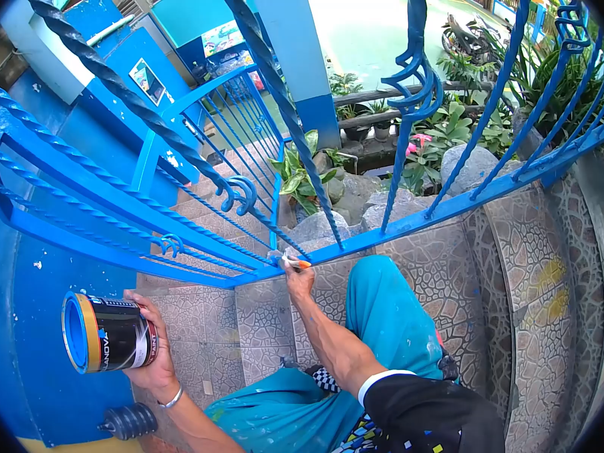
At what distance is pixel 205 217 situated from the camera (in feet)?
6.125

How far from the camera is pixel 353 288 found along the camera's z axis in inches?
20.67

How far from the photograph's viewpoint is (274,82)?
133.04 inches

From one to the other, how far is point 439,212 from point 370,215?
0.243 m

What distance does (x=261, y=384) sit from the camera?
490 mm

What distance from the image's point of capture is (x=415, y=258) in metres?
0.618

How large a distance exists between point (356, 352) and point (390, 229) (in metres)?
0.315

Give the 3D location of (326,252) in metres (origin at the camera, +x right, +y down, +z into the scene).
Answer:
(0.073, 0.078, 0.685)

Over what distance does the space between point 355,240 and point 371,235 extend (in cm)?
4.9

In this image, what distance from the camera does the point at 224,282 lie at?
98.5 cm

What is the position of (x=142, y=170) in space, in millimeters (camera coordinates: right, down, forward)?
(-351, -121, 412)

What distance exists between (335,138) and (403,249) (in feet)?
6.002

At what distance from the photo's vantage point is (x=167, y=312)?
4.313ft

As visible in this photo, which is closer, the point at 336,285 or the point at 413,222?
the point at 413,222

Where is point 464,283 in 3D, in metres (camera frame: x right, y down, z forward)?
(0.481, 0.173, 0.552)

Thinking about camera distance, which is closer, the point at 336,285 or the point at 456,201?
the point at 456,201

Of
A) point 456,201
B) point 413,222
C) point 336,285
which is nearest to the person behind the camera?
point 456,201

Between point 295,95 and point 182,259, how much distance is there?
1599 mm

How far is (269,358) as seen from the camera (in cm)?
91.2

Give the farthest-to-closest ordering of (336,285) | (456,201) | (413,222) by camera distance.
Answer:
(336,285) → (413,222) → (456,201)

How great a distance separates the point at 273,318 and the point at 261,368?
0.259 m

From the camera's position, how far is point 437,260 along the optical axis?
0.601 m
